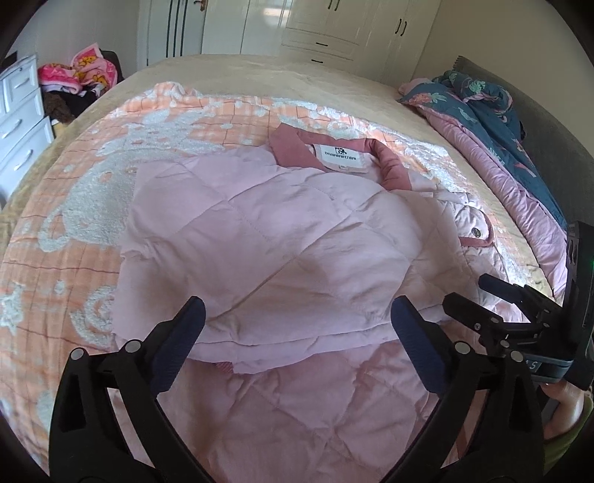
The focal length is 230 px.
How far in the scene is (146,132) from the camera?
0.319 metres

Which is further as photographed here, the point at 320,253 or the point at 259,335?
the point at 320,253

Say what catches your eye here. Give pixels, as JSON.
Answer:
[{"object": "orange-and-white checked fleece blanket", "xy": [93, 208]}]

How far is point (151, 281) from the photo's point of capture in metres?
0.128

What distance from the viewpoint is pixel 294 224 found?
0.569 feet

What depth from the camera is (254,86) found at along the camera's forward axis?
59.6 cm

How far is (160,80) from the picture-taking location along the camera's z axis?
547mm

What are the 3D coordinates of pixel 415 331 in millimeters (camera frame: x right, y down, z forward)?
(50, 40, 82)

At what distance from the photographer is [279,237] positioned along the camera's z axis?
164 mm

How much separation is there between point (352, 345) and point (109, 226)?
27.5cm

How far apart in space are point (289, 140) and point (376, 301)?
0.813 ft

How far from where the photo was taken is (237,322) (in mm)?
127

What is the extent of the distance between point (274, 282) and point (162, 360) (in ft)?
0.293

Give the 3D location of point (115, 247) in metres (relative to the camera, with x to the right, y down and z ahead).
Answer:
(-0.195, 0.011, 0.190)

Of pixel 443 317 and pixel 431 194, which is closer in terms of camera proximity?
pixel 443 317

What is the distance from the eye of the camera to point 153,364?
0.059 m

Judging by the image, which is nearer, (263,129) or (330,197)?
(330,197)

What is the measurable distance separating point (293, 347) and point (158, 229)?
12.7 centimetres
